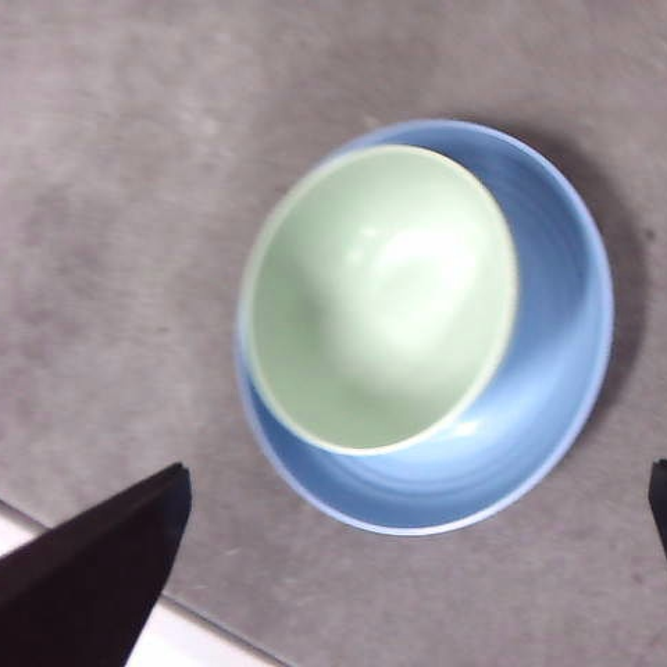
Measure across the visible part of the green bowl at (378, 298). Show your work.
Actual span ≈ 13.4 cm
Edge pixels: (378, 147), (378, 452)
Span in the image = 452 - 147 = 305 px
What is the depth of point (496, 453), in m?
0.29
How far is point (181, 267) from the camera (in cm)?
40.2
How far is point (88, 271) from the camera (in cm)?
44.2
